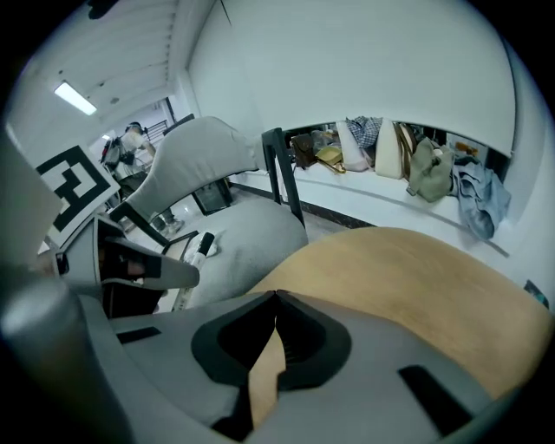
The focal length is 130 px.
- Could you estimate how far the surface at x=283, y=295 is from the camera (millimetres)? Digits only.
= 95
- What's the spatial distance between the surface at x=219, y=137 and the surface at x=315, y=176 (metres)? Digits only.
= 0.590
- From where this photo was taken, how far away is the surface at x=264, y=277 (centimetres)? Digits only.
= 19.3
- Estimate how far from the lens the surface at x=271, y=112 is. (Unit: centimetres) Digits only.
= 94.6
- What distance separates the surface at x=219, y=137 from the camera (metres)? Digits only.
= 0.411
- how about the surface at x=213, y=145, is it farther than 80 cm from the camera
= no
